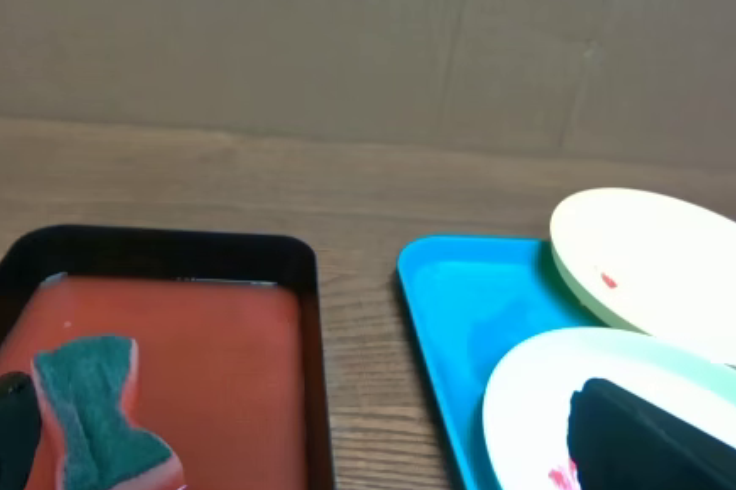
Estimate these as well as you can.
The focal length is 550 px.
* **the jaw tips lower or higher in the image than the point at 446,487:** higher
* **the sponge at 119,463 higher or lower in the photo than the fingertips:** lower
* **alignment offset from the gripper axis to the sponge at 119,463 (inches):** left: 3.0, down: 4.8
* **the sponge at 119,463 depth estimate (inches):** 8.9
